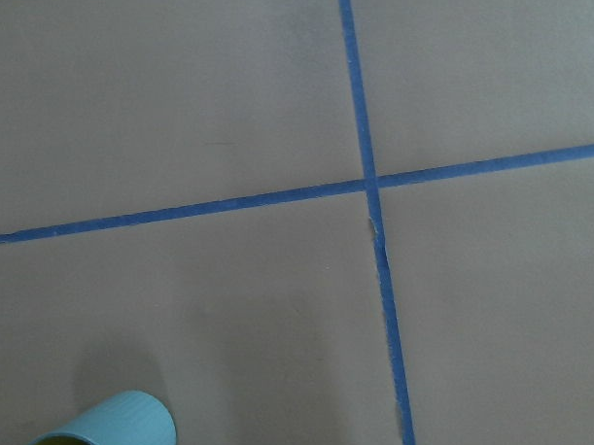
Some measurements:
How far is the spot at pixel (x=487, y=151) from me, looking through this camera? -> Approximately 365mm.
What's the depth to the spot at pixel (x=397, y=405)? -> 363mm.
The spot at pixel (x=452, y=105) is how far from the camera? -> Its depth is about 371mm.
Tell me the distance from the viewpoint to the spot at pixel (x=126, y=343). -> About 395mm from the camera.
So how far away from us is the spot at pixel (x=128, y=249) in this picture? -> It's about 400mm away.
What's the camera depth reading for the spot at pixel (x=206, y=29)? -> Around 403mm.
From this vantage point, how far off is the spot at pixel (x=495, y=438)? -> Around 352mm.
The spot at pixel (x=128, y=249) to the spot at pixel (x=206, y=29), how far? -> approx 209mm
